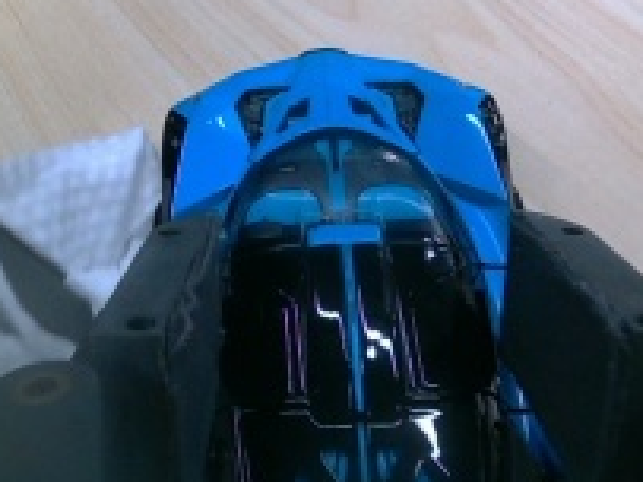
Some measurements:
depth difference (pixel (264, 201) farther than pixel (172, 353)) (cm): 4.0
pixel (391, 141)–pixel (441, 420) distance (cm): 5.0
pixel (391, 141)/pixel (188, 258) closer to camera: pixel (188, 258)
